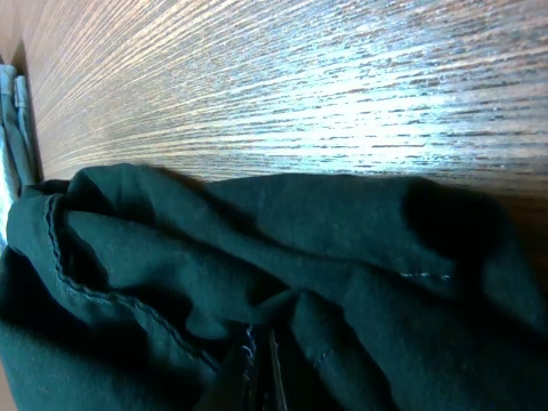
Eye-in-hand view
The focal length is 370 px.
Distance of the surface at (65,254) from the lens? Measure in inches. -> 5.7
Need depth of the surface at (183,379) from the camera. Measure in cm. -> 11.9
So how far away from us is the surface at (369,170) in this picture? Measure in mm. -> 78
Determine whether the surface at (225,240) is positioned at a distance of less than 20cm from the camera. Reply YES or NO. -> YES
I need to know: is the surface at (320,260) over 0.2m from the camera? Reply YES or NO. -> NO
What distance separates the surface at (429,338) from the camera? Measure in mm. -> 65
